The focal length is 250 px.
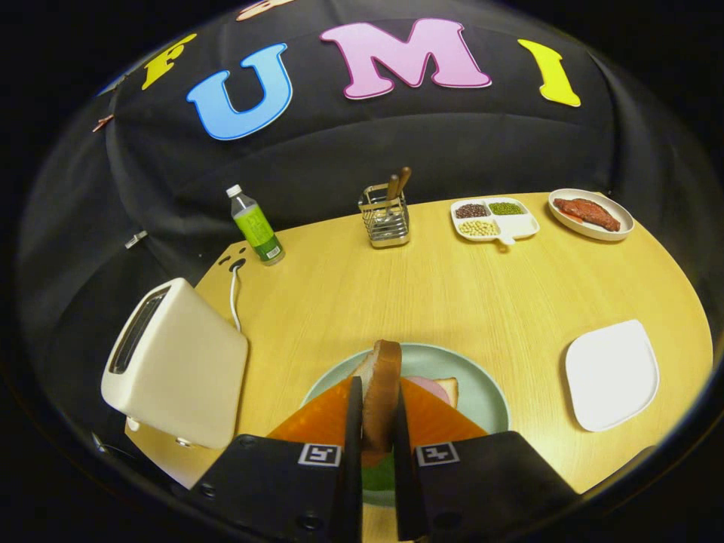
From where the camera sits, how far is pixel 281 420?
0.761 ft

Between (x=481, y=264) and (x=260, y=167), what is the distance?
62.3cm

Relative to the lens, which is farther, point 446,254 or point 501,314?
point 446,254

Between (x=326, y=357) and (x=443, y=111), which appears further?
(x=443, y=111)

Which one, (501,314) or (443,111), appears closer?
(501,314)

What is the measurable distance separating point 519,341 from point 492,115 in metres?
0.595

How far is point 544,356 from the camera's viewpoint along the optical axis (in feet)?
0.676

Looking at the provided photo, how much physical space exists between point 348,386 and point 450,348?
176 millimetres

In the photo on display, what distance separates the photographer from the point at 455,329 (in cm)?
28.0

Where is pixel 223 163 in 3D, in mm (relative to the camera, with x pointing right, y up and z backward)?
(-418, 372, -587)

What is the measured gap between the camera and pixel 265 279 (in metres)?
0.510

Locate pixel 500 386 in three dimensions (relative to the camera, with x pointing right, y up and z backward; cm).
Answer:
(14.2, -13.7, -20.1)

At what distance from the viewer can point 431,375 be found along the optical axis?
0.228m

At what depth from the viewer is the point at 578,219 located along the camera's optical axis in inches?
13.41

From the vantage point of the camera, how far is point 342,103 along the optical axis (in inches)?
18.12

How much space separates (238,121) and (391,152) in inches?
17.22

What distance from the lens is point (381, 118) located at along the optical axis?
485 mm

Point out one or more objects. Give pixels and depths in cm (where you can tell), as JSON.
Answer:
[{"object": "green plate", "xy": [470, 377], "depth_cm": 21.0}, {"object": "upright bread slice", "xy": [384, 392]}, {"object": "wooden table", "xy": [463, 286], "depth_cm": 33.3}]
